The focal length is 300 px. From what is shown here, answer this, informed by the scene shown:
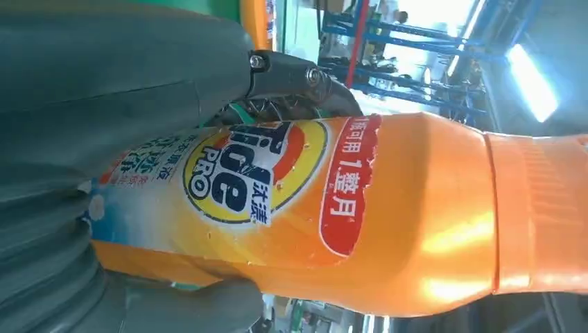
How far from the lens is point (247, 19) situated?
0.543m
